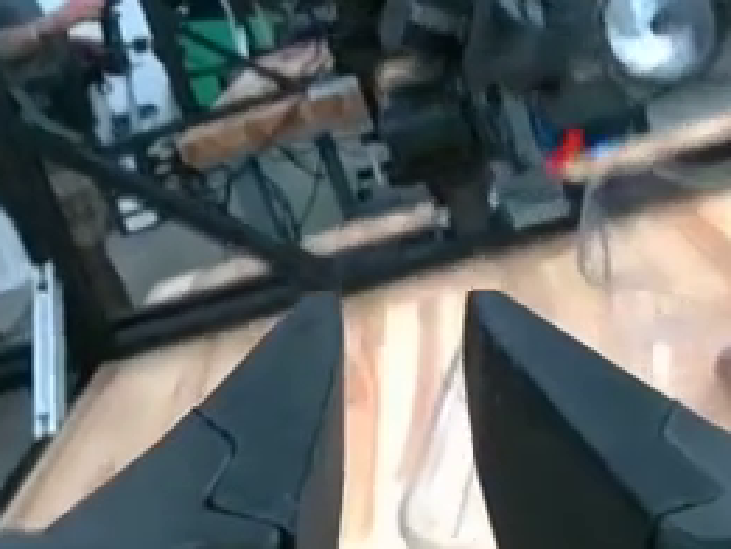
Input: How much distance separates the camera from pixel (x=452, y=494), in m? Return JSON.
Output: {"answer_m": 0.503}
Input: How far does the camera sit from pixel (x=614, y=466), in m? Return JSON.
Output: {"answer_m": 0.068}
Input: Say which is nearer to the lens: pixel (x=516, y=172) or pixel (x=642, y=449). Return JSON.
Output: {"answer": "pixel (x=642, y=449)"}
